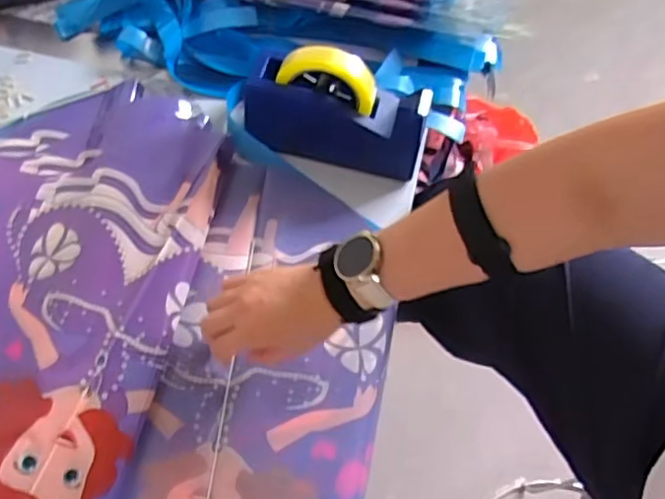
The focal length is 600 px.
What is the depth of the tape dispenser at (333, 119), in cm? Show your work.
Edge pixels: (243, 86), (425, 128)
Physical span ≈ 20.5 cm
Span in the image = √((425 - 243)² + (128 - 86)²) = 187 px
Depth = focal length × physical span / span in the image = 600 × 20.5 / 187 = 65.8 cm
